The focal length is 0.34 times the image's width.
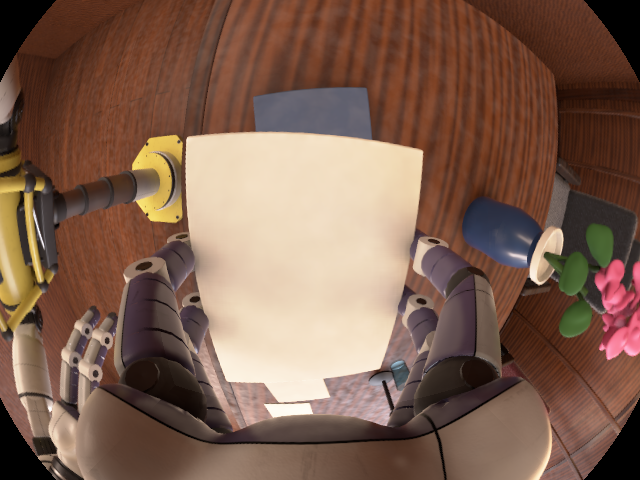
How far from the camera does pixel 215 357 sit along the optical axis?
599 millimetres

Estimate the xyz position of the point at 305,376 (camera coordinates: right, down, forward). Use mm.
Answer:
(-16, 148, 200)

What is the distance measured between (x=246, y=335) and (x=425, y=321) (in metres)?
0.153

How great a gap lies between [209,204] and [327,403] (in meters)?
0.955

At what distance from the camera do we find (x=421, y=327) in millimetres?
148

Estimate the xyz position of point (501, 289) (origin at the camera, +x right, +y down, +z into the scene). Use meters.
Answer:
(0.683, 0.186, 0.591)

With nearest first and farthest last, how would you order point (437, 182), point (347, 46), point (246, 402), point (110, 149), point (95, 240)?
point (347, 46) → point (437, 182) → point (246, 402) → point (110, 149) → point (95, 240)

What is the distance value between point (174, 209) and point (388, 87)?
4.372 feet

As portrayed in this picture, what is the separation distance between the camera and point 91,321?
17.9 cm

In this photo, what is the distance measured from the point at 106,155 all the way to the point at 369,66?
6.200 ft

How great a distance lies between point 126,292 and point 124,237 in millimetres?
1864

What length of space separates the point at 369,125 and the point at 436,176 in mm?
209

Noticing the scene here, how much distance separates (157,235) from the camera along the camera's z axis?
1.237 metres

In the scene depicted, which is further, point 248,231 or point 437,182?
point 437,182

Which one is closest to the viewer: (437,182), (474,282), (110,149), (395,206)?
(474,282)

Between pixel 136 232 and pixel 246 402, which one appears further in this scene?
pixel 136 232

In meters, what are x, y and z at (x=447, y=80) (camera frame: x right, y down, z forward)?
(0.311, -0.389, 0.356)

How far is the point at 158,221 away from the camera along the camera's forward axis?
1.203 meters

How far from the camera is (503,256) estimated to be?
355 millimetres

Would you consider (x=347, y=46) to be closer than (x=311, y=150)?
No

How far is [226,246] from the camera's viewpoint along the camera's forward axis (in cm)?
14.5

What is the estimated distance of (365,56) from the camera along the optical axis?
0.340 meters

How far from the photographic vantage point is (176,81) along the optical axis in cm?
89.1
